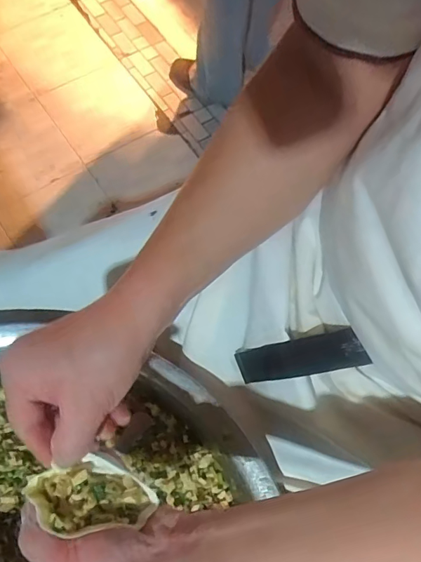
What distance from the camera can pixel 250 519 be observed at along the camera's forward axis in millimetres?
267

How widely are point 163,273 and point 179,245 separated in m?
0.022

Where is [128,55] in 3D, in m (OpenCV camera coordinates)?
(-0.262, -0.679, 1.473)

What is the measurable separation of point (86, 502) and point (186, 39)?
1518 mm

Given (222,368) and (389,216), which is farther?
(222,368)

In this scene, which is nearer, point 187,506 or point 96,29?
point 187,506

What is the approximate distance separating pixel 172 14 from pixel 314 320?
1429 mm

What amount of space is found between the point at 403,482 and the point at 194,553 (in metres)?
0.133

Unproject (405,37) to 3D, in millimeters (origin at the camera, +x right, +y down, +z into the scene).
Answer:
(100, -124, 267)

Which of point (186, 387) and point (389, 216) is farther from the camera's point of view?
point (186, 387)

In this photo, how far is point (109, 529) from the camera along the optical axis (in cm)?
25.7

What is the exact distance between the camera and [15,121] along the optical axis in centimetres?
132.9

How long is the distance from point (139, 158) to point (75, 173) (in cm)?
19.0

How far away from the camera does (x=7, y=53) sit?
1387 mm

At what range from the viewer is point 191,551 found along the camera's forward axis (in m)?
0.250

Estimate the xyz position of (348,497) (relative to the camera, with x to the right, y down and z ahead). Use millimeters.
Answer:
(83, 132, 266)

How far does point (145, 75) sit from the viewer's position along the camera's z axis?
4.790 feet

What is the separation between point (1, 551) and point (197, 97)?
1.332m

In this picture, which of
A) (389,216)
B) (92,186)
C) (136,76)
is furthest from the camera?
(136,76)

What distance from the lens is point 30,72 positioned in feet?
4.563

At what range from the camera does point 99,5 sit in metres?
1.528

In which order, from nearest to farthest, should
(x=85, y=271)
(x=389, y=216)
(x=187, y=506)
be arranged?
(x=389, y=216), (x=187, y=506), (x=85, y=271)

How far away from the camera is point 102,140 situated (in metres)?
1.351
